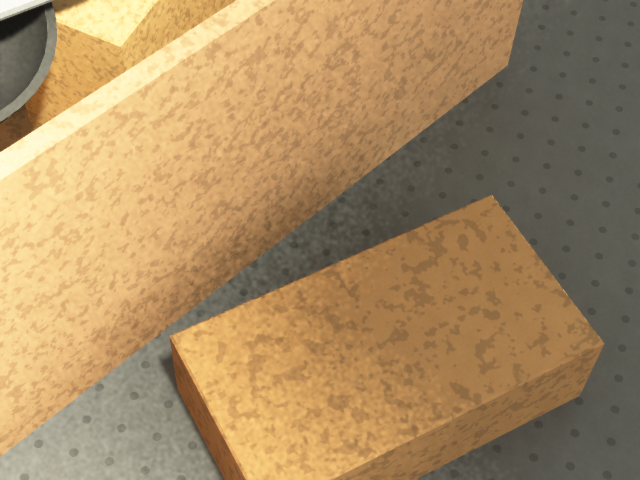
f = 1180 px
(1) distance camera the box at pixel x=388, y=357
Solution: approx. 35.4 centimeters
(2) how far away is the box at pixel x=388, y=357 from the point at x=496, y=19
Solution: approx. 14.9 centimeters
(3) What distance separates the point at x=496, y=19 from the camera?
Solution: approx. 43.6 centimeters
